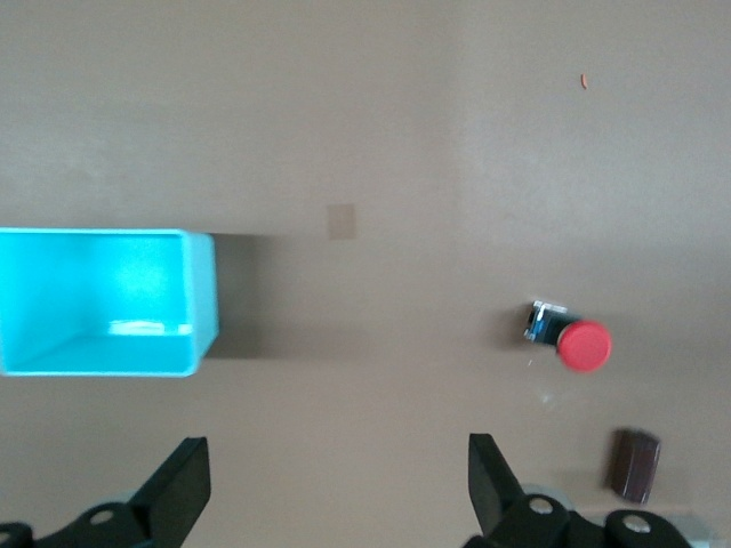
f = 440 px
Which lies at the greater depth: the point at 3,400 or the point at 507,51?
point at 3,400

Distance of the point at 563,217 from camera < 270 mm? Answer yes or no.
no

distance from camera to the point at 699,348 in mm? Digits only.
406

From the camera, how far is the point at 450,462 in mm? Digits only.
426

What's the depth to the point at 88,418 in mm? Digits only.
413

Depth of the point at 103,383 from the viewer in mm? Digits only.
407

